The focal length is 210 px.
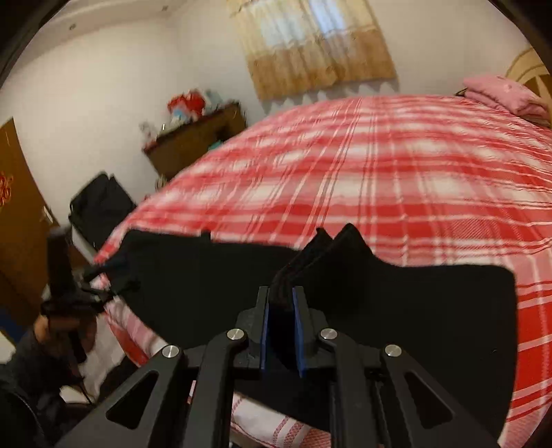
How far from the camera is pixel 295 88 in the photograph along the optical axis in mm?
1833

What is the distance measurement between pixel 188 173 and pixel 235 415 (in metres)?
0.704

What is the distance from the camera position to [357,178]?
0.323 meters

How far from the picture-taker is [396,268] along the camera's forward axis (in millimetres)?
174

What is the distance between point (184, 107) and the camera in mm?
1904

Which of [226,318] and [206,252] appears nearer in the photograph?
[226,318]

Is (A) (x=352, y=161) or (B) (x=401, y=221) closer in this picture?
(B) (x=401, y=221)

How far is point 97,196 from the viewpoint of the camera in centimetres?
140.1

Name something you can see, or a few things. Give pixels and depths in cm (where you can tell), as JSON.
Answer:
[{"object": "black bag", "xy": [99, 206], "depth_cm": 140.8}, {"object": "pants", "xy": [331, 255]}]

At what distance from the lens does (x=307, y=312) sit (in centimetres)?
8.8

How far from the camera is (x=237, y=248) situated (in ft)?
0.917

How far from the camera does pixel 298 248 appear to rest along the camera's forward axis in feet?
0.809

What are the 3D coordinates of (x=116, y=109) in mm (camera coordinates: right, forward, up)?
(-1673, 1419, 1334)

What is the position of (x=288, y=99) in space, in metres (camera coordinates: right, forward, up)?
(0.130, 2.004, 1.536)

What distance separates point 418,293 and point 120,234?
25.64 inches

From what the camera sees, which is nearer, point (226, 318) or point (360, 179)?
point (226, 318)

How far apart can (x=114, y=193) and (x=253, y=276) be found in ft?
6.667

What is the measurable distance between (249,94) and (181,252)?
250.7cm
